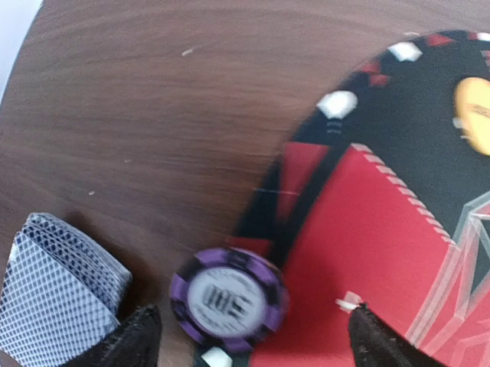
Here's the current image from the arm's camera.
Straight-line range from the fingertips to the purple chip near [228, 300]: 0.018 metres.
